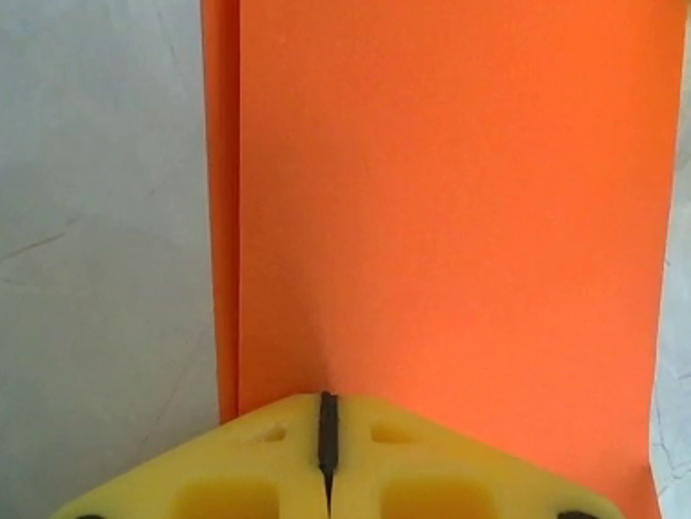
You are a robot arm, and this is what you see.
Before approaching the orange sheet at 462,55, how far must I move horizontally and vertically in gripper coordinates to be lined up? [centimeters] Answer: Move 1.8 centimeters to the right and 4.4 centimeters up.
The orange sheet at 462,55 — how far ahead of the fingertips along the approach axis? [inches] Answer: Approx. 0.9 inches.
